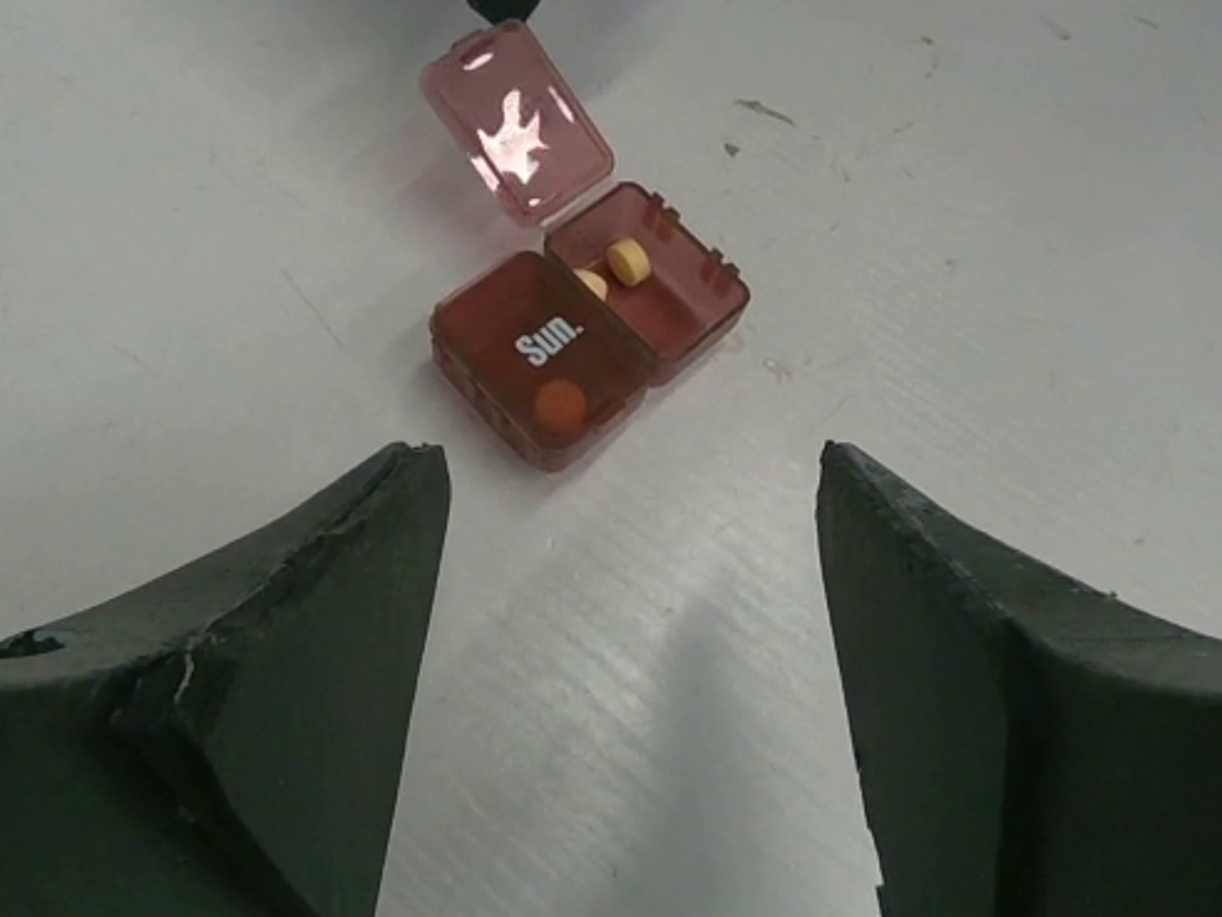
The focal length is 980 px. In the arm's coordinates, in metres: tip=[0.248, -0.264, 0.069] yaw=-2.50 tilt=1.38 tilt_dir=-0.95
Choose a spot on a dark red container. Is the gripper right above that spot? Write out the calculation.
Dark red container: pixel (552, 359)
Going straight down, the gripper lands at: (595, 563)
Error right in the picture ≈ -0.012 m
Error up in the picture ≈ 0.033 m
Picture right, in the arm's axes = (cos(yaw), sin(yaw)) = (cos(-2.50), sin(-2.50)) = (-0.801, -0.598)
Picture up, in the arm's axes = (-sin(yaw), cos(yaw)) = (0.598, -0.801)
Move = error right × picture right + error up × picture up = -0.012 × (-0.801, -0.598) + 0.033 × (0.598, -0.801) = (0.029, -0.019) m
Goal = tip + move = (0.248, -0.264) + (0.029, -0.019) = (0.277, -0.283) m
Length of the move = √(0.029² + (-0.019)²) = 0.035 m
Lined up (within 0.02 m)? 0.035 ≥ 0.02, so no
